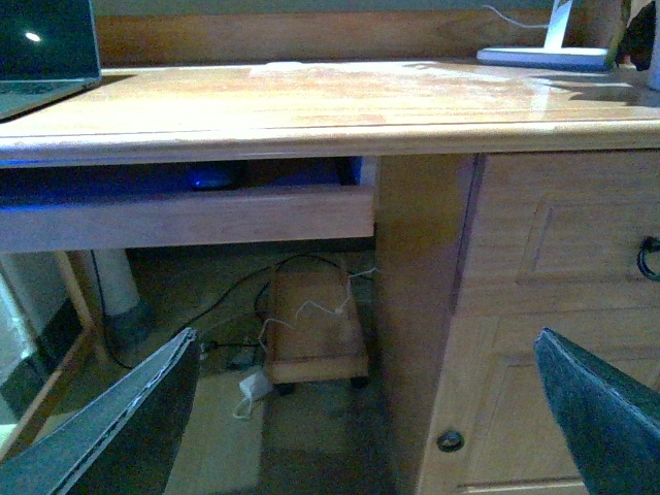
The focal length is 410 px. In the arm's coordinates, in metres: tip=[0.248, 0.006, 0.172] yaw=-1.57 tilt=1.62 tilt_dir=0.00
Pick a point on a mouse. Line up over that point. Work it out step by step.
Mouse: pixel (213, 178)
Where the gripper would land: (362, 397)
Offset right in the picture ~ -0.113 m
Offset up in the picture ~ 0.276 m
Picture right, in the arm's axes = (cos(yaw), sin(yaw)) = (cos(-1.57), sin(-1.57)) = (0.001, -1.000)
Picture up, in the arm's axes = (-sin(yaw), cos(yaw)) = (1.000, 0.001)
Move = offset right * picture right + offset up * picture up = -0.113 * (0.001, -1.000) + 0.276 * (1.000, 0.001) = (0.276, 0.113) m
Goal = tip + move = (0.248, 0.006) + (0.276, 0.113) = (0.524, 0.119) m
Distance to move = sqrt(0.276**2 + 0.113**2) = 0.298 m
Lined up already (within 0.02 m)? 0.298 >= 0.02, so no
